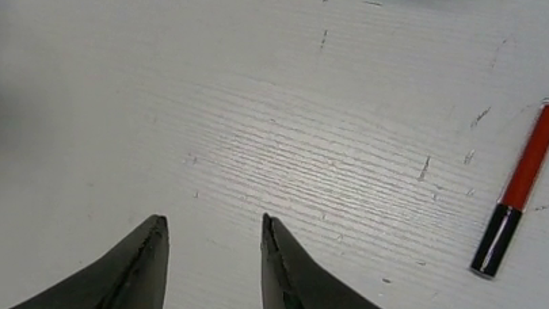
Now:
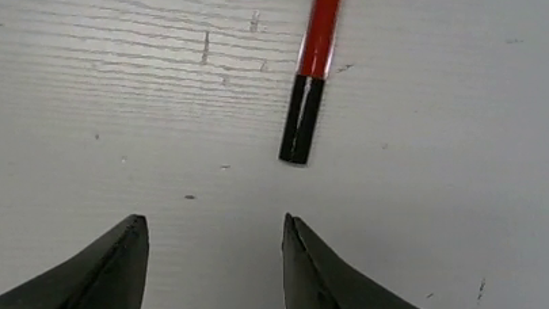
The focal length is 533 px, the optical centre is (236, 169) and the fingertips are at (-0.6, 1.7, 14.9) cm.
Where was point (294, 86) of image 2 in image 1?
[493, 213]
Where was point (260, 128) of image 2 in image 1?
[458, 240]
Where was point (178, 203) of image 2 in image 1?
[375, 284]
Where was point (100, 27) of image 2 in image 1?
[346, 137]
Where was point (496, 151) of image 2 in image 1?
out of view
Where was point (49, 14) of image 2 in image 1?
[310, 120]
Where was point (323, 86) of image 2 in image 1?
[519, 218]
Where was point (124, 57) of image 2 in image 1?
[358, 162]
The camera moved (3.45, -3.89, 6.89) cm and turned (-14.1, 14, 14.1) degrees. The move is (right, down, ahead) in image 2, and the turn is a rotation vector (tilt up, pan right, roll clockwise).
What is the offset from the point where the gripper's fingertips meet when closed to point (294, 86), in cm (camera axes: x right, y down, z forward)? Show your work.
Match in image 1: (493, 213)
Lens distortion: small
Corrected for the turn = (493, 213) rotated by (14.1, -14, -14.1) degrees = (338, 38)
Parallax in y = 38 - 86 = -48 px
Pixels from centre = 38 - 169 = -131 px
Depth = (focal length × move down - pixels from centre × move ahead) / parallax = (533 × (-3.89) - (-131) × 6.89) / (-48) = (-2073.37 - (-902.59)) / (-48) = -1170.78 / (-48) = 24.4 cm
Right of the camera = (x - centre x) × depth / focal length = (294 - 236) × 24.4 / 533 = 2.7 cm
Down from the camera = (y - centre y) × depth / focal length = (86 - 169) × 24.4 / 533 = -3.8 cm
From the fingertips = (right, down, depth) - fingertips = (2.7, -3.8, 24.4) - (-0.6, 1.7, 14.9) = (3.3, -5.5, 9.5) cm
Is that point where the fingertips would close? no
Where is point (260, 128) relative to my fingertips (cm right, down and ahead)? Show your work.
Match in image 1: (458, 240)
Lens distortion: small
Corrected for the turn = (458, 240) rotated by (14.1, -14, -14.1) degrees = (313, 71)
Parallax in y = 71 - 128 = -57 px
Pixels from centre = 71 - 169 = -98 px
Depth = (focal length × move down - pixels from centre × move ahead) / parallax = (533 × (-3.89) - (-98) × 6.89) / (-57) = (-2073.37 - (-675.22)) / (-57) = -1398.15 / (-57) = 24.5 cm
Right of the camera = (x - centre x) × depth / focal length = (260 - 236) × 24.5 / 533 = 1.1 cm
Down from the camera = (y - centre y) × depth / focal length = (128 - 169) × 24.5 / 533 = -1.9 cm
From the fingertips = (right, down, depth) - fingertips = (1.1, -1.9, 24.5) - (-0.6, 1.7, 14.9) = (1.7, -3.6, 9.6) cm
Is that point where the fingertips would close? no
